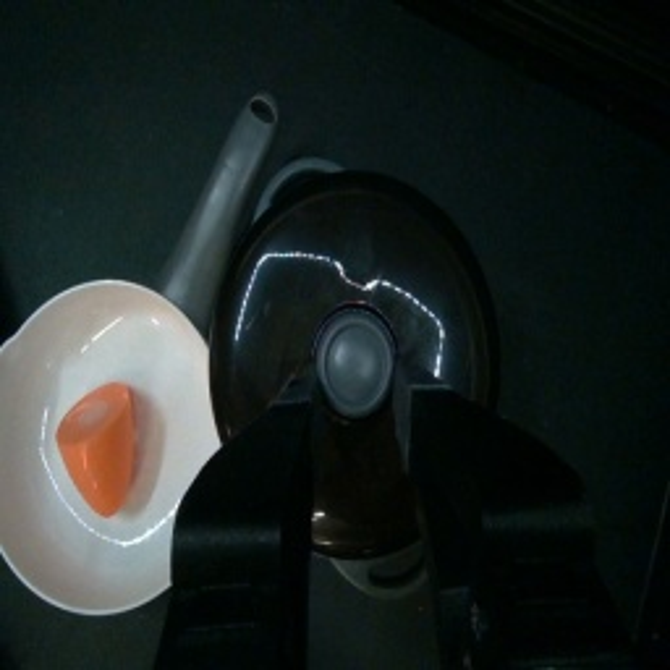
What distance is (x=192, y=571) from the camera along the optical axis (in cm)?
7.1

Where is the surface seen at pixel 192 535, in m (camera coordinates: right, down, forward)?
(-0.025, 0.026, 0.071)

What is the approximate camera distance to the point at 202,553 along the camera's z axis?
0.07 m

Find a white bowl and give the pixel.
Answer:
(92, 422)

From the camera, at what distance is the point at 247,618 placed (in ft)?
0.22

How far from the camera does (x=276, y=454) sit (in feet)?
0.29

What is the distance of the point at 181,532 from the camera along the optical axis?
71 millimetres

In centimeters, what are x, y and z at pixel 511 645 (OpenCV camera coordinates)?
(2.8, 3.6, 6.4)

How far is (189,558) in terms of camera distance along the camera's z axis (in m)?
0.07

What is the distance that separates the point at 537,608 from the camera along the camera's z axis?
2.63 inches

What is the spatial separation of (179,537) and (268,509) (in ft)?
0.05

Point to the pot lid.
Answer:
(354, 328)

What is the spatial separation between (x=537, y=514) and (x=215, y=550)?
0.06 m

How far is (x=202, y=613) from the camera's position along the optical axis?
0.07m
